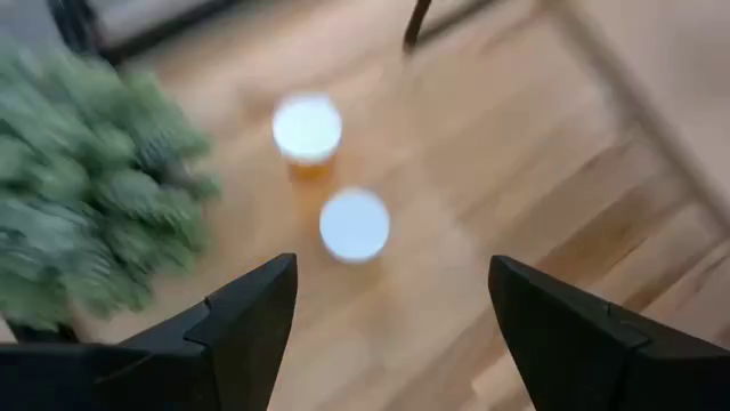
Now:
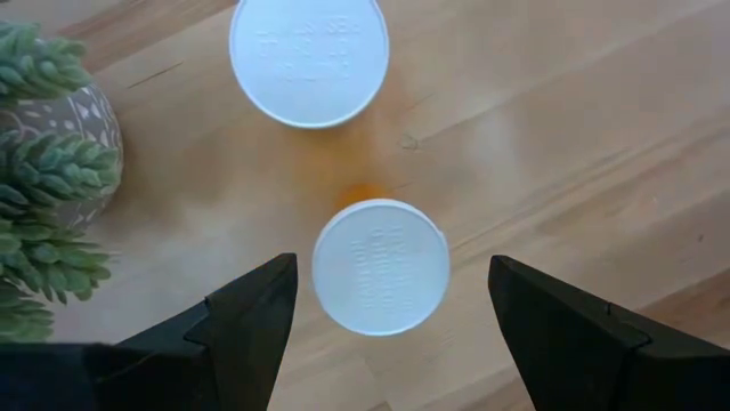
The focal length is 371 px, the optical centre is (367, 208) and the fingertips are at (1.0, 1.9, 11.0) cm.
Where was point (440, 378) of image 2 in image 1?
[411, 338]
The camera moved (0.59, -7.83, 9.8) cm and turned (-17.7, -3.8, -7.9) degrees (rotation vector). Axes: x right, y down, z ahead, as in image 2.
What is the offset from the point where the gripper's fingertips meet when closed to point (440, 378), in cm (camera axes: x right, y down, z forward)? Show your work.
In image 1: (411, 338)
Lens distortion: small
Without the rotation = (411, 338) rotated by (17.7, 3.8, 7.9) degrees = (423, 225)
Shift in y = 225 − 378 = -153 px
Pixels from centre = 225 − 208 = 17 px
Depth = (focal length × move down − pixels from centre × move ahead) / shift = (371 × (-7.83) − 17 × 9.8) / (-153) = (-2904.93 − 166.6) / (-153) = -3071.53 / (-153) = 20.1 cm
Right of the camera = (x − centre x) × depth / focal length = (440 − 367) × 20.1 / 371 = 4.0 cm
Down from the camera = (y − centre y) × depth / focal length = (378 − 208) × 20.1 / 371 = 9.2 cm
Offset = (right, down, depth) − fingertips = (4.0, 9.2, 20.1) − (1.0, 1.9, 11.0) = (3.0, 7.3, 9.1) cm
Between the fingers? no
